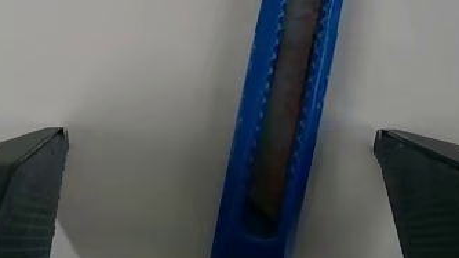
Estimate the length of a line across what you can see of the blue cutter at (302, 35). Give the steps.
Physical size: about 1.5 cm
Endpoints: (256, 26), (336, 42)
Size in pixels = sqrt((336 - 256)^2 + (42 - 26)^2) = 82 px
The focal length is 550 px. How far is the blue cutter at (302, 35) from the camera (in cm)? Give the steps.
Depth = focal length * physical size / size in pixels = 550 * 1.5 / 82 = 10.1 cm
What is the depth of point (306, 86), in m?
0.098
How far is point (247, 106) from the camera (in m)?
0.097
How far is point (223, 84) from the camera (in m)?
0.104
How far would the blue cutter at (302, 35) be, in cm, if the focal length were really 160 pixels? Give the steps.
Depth = focal length * physical size / size in pixels = 160 * 1.5 / 82 = 2.9 cm
